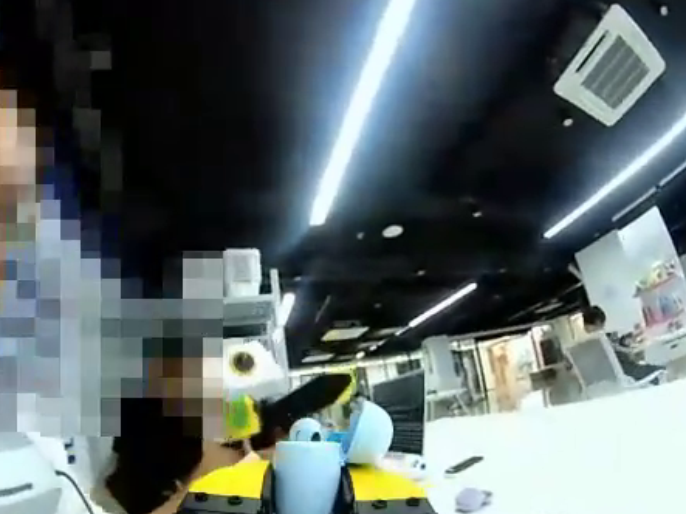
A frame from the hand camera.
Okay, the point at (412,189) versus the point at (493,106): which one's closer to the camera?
point at (493,106)
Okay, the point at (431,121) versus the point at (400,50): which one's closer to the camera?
point at (400,50)
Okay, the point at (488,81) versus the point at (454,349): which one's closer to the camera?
point at (488,81)
